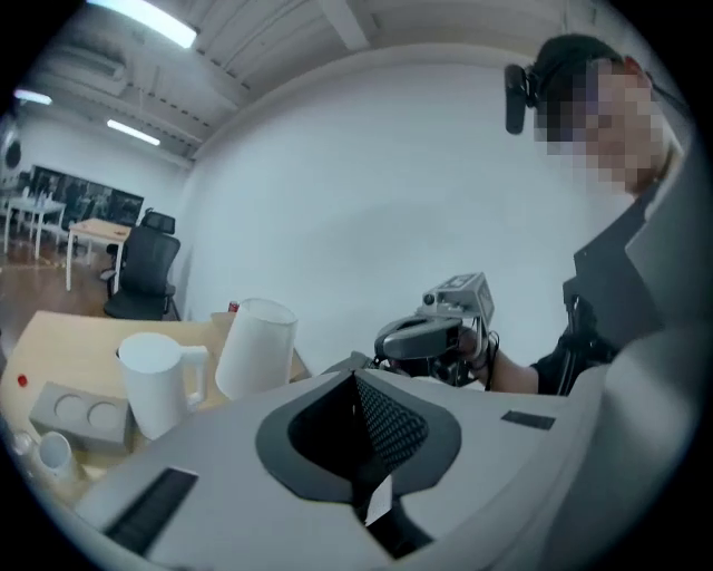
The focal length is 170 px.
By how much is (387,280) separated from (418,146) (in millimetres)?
524

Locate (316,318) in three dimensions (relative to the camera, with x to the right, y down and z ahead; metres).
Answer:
(-0.134, 0.140, 0.616)

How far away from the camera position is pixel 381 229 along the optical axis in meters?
0.544

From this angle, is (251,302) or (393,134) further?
(393,134)

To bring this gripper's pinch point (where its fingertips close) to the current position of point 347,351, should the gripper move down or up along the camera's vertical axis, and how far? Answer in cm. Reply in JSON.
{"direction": "down", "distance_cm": 18.8}

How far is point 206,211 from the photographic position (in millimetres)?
1353

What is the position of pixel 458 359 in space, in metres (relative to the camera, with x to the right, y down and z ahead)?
(0.132, 0.098, 0.178)

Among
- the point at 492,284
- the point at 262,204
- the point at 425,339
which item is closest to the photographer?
the point at 425,339

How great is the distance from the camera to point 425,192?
492 mm

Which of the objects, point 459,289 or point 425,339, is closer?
point 425,339

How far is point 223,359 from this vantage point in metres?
0.249

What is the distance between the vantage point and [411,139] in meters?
0.525

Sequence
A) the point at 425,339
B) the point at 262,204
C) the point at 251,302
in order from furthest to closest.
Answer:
the point at 262,204, the point at 251,302, the point at 425,339

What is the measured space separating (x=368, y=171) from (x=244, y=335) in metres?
0.669

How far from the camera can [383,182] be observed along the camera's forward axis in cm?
55.8

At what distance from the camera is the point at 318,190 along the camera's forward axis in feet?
2.259

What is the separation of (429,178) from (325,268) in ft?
1.586

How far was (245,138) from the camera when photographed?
124.4 centimetres

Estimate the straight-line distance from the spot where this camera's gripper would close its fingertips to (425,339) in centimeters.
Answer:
8.7

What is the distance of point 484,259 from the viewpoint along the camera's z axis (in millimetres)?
401

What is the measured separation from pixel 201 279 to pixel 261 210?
3.079 feet

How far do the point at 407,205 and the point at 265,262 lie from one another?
68.5 cm

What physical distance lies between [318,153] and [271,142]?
2.064 ft

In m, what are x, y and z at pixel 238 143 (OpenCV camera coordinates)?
(-1.224, -1.488, 1.302)

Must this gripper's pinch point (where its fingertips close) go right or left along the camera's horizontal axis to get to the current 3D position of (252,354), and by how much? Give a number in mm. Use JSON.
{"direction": "left", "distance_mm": 177}

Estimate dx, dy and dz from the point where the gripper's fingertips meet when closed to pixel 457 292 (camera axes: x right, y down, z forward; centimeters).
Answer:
(12.9, -3.8, 9.0)

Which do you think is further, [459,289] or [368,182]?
[368,182]
